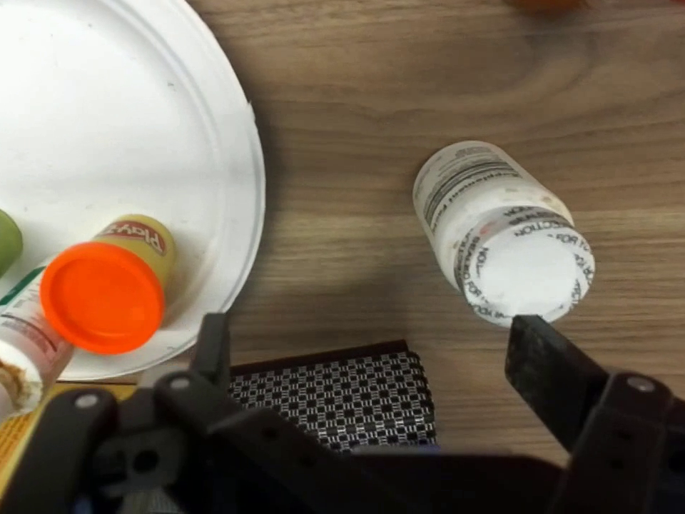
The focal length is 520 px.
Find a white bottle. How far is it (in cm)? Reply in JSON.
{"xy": [512, 250], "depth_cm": 16.1}
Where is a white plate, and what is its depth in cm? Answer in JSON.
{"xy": [56, 109], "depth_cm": 23.3}
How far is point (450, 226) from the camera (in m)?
0.185
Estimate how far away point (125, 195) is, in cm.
25.1
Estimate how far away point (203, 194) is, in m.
0.245
